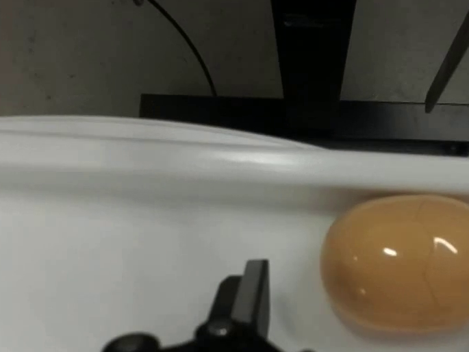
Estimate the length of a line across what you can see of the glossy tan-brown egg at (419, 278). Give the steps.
Physical span: about 5.0 cm
Edges: (419, 194), (419, 334)
Apparent span = 334 - 194 = 140 px
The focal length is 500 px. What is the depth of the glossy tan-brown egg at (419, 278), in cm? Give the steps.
Depth = focal length * physical span / apparent span = 500 * 5.0 / 140 = 17.9 cm
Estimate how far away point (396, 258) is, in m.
0.17
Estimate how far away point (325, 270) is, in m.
0.18
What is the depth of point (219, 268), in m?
0.20
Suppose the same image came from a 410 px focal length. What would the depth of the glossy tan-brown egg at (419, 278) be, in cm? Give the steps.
Depth = focal length * physical span / apparent span = 410 * 5.0 / 140 = 14.6 cm
